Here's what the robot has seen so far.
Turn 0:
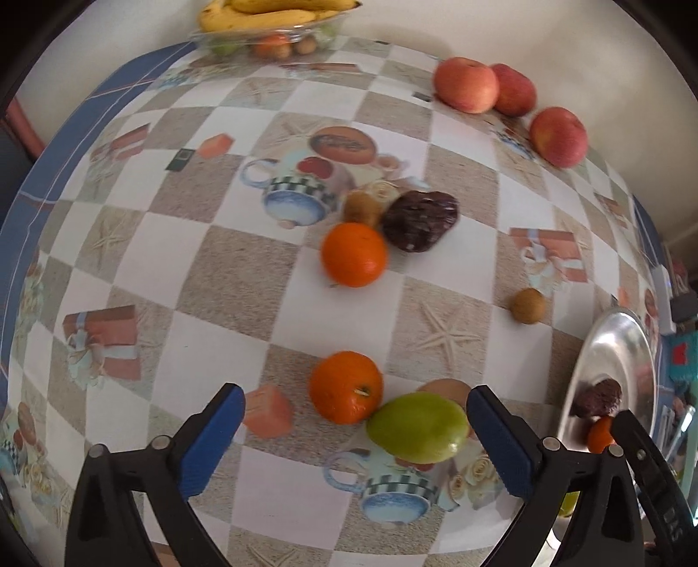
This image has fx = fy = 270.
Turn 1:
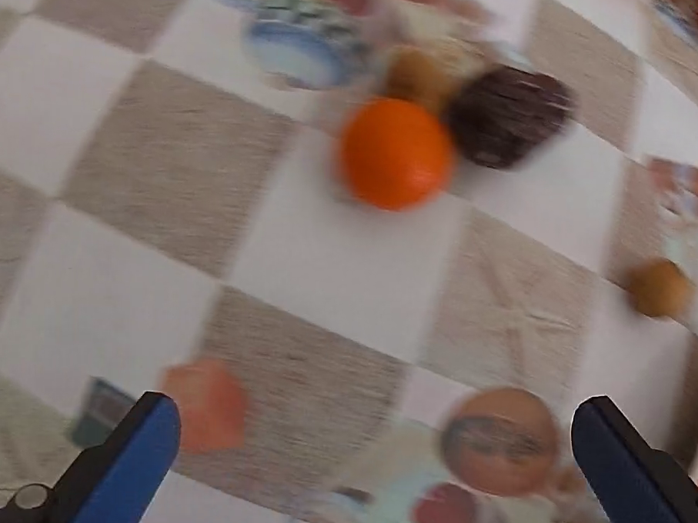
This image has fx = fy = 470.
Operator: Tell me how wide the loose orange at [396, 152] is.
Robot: 3.6 cm.
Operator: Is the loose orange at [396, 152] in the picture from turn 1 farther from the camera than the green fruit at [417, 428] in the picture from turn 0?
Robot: Yes.
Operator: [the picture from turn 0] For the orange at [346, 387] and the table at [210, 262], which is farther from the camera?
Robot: The table.
